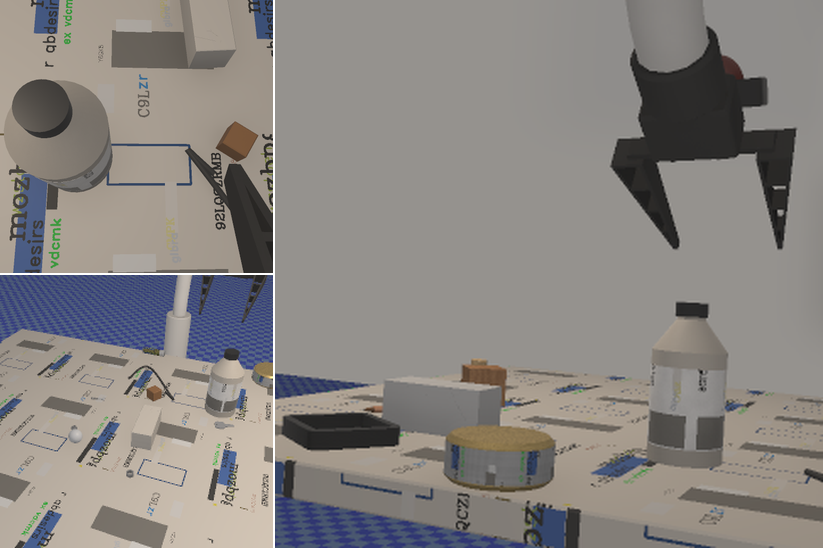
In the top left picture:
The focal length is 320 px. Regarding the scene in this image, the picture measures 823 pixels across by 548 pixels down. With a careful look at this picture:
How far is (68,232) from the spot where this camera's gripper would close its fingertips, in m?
0.203

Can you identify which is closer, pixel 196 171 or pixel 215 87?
pixel 196 171

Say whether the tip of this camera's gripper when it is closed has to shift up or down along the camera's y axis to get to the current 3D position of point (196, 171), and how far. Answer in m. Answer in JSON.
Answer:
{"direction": "down", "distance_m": 0.023}

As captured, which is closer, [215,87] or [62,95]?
[62,95]

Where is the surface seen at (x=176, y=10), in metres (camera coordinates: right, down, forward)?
(0.045, -0.141, 0.357)

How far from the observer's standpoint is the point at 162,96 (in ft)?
1.084

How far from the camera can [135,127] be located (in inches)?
12.63

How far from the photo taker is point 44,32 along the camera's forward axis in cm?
34.3

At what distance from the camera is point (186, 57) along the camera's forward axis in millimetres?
343

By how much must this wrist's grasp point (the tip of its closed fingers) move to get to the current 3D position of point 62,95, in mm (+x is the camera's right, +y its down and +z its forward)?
(-29, -34, 61)

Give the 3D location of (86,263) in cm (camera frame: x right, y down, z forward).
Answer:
(-4.5, 11.4, 28.7)

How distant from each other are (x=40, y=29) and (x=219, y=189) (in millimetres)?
249

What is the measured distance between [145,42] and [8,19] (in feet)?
0.490

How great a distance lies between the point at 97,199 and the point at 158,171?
6.5 centimetres

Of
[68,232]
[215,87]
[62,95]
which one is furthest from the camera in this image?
[215,87]

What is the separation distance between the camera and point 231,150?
0.299 m

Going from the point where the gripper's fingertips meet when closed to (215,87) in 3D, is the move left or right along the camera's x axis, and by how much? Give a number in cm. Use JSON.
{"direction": "right", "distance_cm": 9.5}

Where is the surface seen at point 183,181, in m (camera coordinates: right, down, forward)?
(0.046, 0.044, 0.309)

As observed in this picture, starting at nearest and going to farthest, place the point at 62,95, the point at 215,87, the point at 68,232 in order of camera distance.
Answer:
the point at 62,95
the point at 68,232
the point at 215,87

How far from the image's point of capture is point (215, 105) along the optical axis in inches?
13.03

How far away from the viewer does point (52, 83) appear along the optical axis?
0.174 m

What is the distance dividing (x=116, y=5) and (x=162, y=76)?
9.9 centimetres

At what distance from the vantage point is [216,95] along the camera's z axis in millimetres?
334

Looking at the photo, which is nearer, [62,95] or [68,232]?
[62,95]

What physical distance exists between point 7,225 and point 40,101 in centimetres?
17.0

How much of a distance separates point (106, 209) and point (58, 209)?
44mm

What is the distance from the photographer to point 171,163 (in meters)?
0.313
